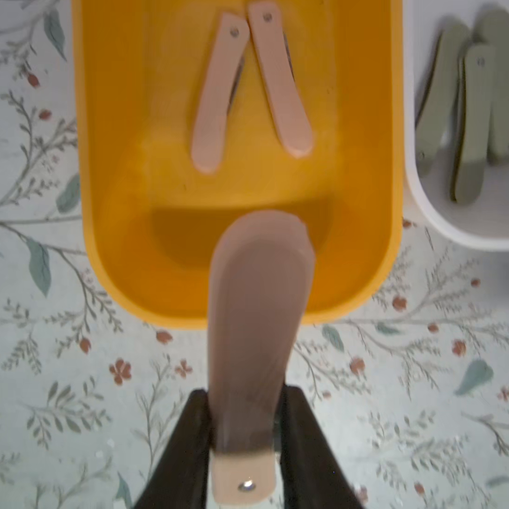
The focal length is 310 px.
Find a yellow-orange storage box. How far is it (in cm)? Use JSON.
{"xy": [99, 241], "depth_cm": 15.9}
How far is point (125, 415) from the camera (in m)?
0.227
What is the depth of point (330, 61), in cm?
21.5
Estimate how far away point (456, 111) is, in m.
0.217
